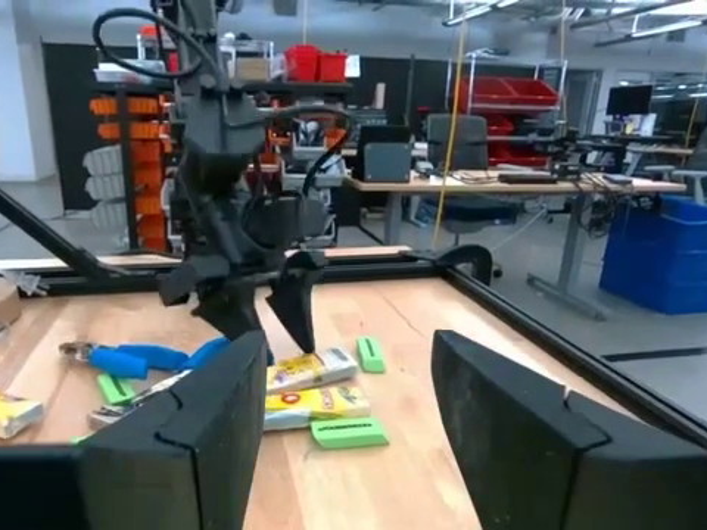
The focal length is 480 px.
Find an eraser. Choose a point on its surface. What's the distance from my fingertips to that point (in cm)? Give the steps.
Where the fingertips would meet: at (348, 350), depth ≈ 10.9 cm
Eraser: at (351, 433), depth ≈ 35.9 cm
Ahead = object depth − fingertip depth = 35.9 − 10.9 = 25.0 cm
Right of the fingertips ≈ 2.6 cm
Down from the fingertips ≈ 10.5 cm
Total distance = √(ahead² + right² + down²) = √(25.0² + 2.6² + 10.5²) = 27.2 cm
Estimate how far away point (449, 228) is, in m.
3.159
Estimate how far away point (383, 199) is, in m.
2.960
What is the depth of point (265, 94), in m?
2.220
